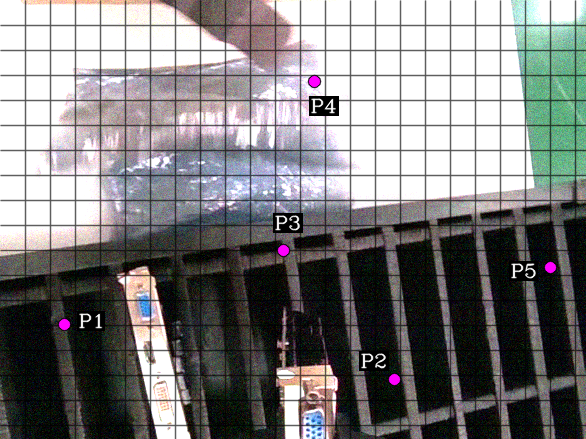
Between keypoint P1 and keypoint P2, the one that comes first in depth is keypoint P1.
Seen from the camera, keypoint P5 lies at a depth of 40.1 centimetres.
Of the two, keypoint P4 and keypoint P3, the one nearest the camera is keypoint P3.
